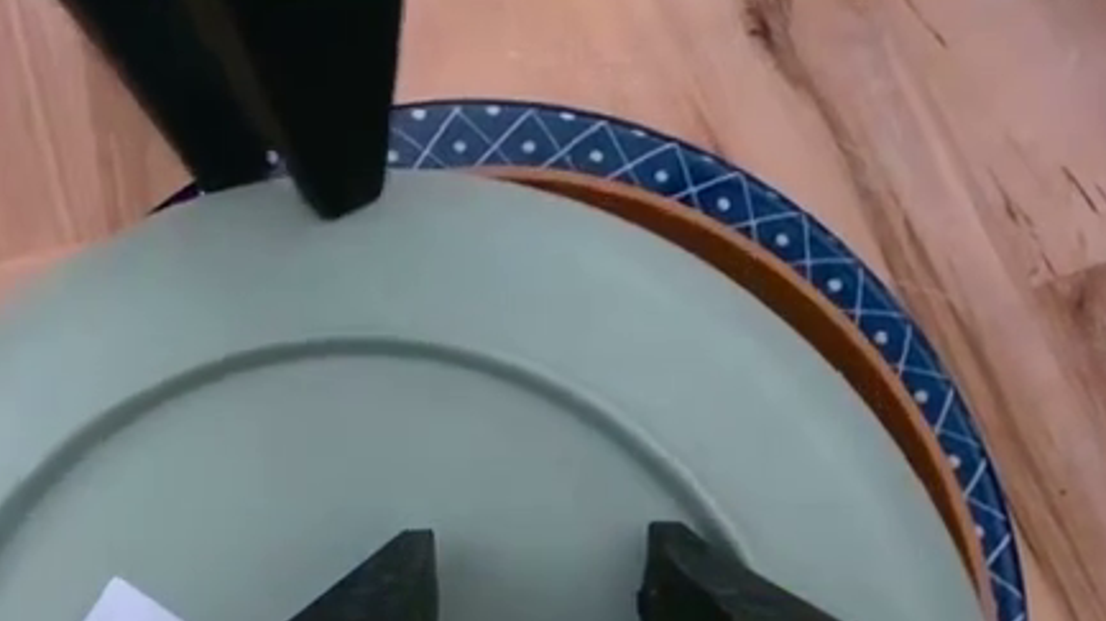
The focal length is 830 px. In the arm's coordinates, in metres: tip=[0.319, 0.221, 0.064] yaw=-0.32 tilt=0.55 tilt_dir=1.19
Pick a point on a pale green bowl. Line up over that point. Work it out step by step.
Pale green bowl: at (397, 402)
Going straight down, the gripper lands at: (557, 558)
Error right in the image ≈ -0.021 m
Error up in the image ≈ 0.019 m
Image right, in the arm's axes = (cos(yaw), sin(yaw)) = (cos(-0.32), sin(-0.32)) = (0.949, -0.315)
Image up, in the arm's axes = (-sin(yaw), cos(yaw)) = (0.315, 0.949)
Move = error right × image right + error up × image up = -0.021 × (0.949, -0.315) + 0.019 × (0.315, 0.949) = (-0.014, 0.025) m
Goal = tip + move = (0.319, 0.221) + (-0.014, 0.025) = (0.305, 0.246) m
Distance to move = √((-0.014)² + 0.025²) = 0.029 m
Lined up already (within 0.02 m)? 0.029 ≥ 0.02, so no
